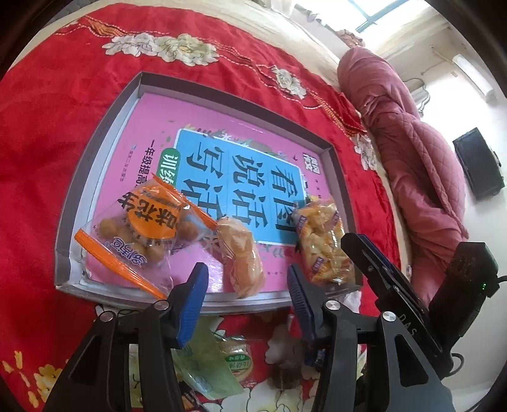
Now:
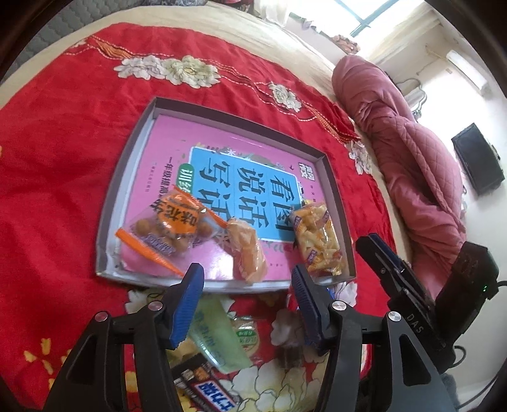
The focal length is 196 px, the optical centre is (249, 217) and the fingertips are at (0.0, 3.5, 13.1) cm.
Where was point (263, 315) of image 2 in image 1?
[258, 335]
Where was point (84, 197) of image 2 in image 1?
[51, 188]
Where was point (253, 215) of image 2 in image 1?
[249, 212]
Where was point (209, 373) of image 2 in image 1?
[194, 402]
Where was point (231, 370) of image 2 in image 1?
[219, 396]
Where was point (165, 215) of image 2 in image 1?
[135, 214]
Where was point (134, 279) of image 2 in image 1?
[105, 290]
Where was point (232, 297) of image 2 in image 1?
[221, 315]
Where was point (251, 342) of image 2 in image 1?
[243, 366]
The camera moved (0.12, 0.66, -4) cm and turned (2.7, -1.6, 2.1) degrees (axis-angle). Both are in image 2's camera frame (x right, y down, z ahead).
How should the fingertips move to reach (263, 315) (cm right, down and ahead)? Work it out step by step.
In image 1: (258, 335)
Lens distortion: too large to triangulate
Depth by eye ≈ 18.6 cm
Right of the camera ≈ 1.5 cm
Down from the camera ≈ 10.3 cm
Offset = (right, down, depth) - fingertips = (1.5, 10.3, 18.6) - (0.0, 3.5, 13.1) = (1.5, 6.8, 5.5) cm
Between the fingers? no
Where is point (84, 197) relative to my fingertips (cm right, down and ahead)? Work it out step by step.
In image 1: (51, 188)
Lens distortion: too large to triangulate
Depth by eye ≈ 14.3 cm
Right of the camera ≈ -16.5 cm
Down from the camera ≈ -2.0 cm
Offset = (right, down, depth) - fingertips = (-16.5, -2.0, 14.3) - (0.0, 3.5, 13.1) = (-16.5, -5.5, 1.2) cm
Between the fingers? no
